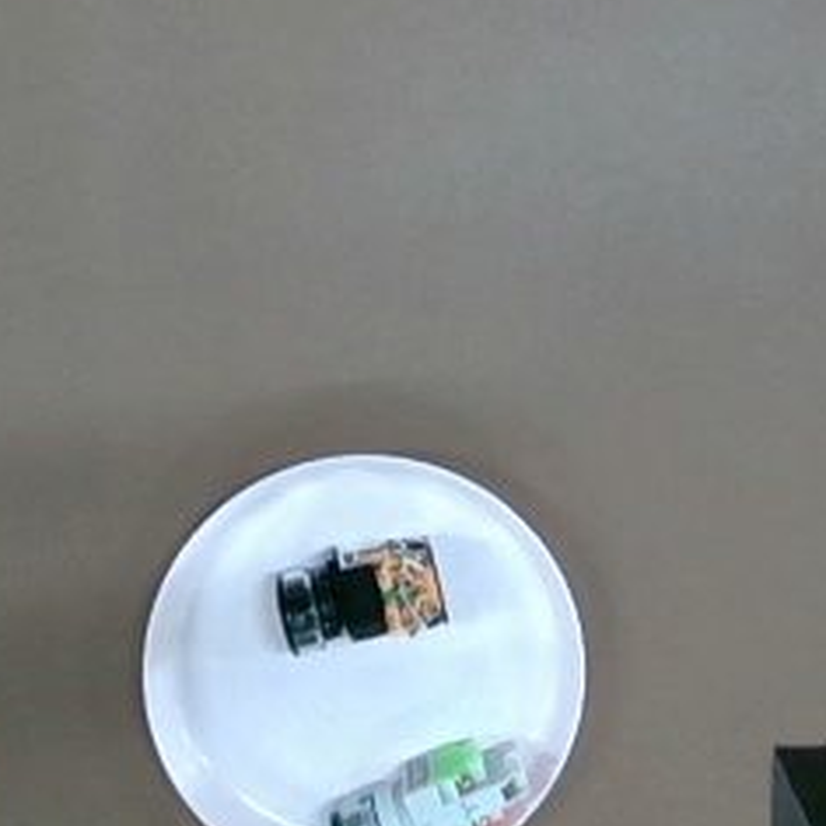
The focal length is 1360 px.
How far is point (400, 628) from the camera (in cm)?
55.2
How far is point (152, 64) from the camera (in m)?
0.570
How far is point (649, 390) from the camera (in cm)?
58.2
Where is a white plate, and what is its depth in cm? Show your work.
Pixel: (264, 733)
Edges: (145, 672), (582, 672)
Size in pixels = 582 - 145 = 437 px
True size ~ 18.4 cm
Distance = focal length * true size / size in pixels = 1360 * 18.4 / 437 = 57.3 cm
